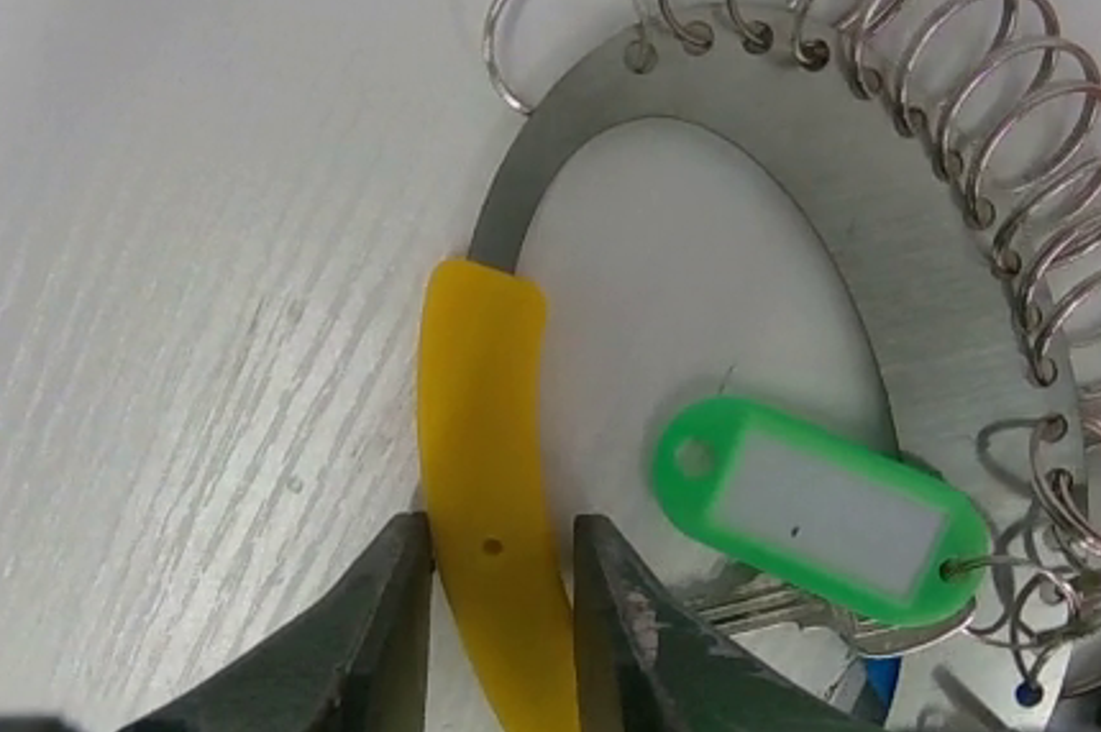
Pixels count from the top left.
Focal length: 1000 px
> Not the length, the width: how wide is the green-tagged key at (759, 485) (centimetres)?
The physical width of the green-tagged key at (759, 485) comes out to 2.1 cm.
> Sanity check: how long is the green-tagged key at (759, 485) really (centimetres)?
At its longest, the green-tagged key at (759, 485) measures roughly 4.9 cm.
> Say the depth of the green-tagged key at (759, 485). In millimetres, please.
Seen from the camera, the green-tagged key at (759, 485) lies at a depth of 140 mm.
